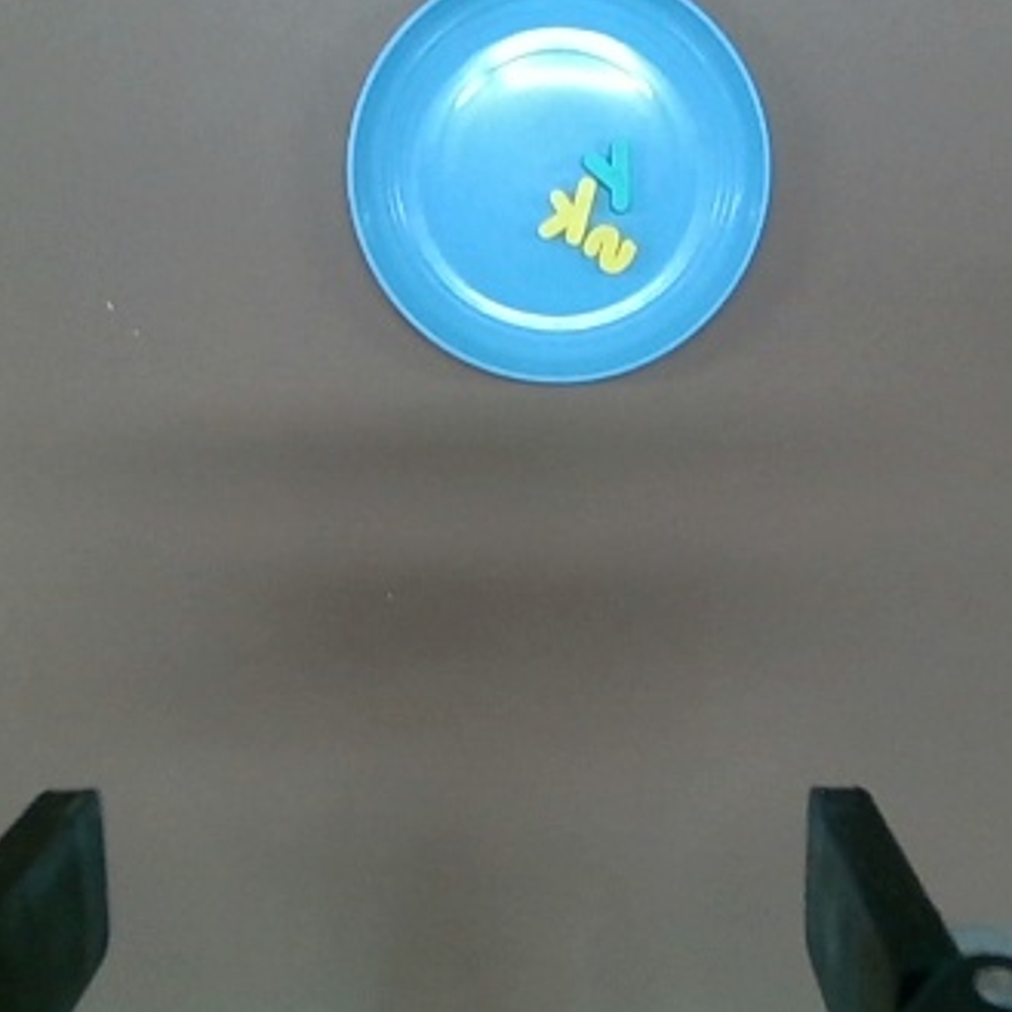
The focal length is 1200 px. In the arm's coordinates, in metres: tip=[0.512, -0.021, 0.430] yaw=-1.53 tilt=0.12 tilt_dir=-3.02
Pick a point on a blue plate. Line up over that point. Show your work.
Blue plate: pixel (558, 143)
Going straight down, the gripper lands at: (505, 309)
Error right in the picture ≈ 0.027 m
Error up in the picture ≈ 0.080 m
Picture right, in the arm's axes = (cos(yaw), sin(yaw)) = (cos(-1.53), sin(-1.53)) = (0.041, -0.999)
Picture up, in the arm's axes = (-sin(yaw), cos(yaw)) = (0.999, 0.041)
Move = error right × picture right + error up × picture up = 0.027 × (0.041, -0.999) + 0.080 × (0.999, 0.041) = (0.081, -0.024) m
New position = tip + move = (0.512, -0.021) + (0.081, -0.024) = (0.593, -0.045) m
Distance to move = √(0.081² + (-0.024)²) = 0.084 m
Already lined up (within 0.02 m)? 0.084 ≥ 0.02, so no
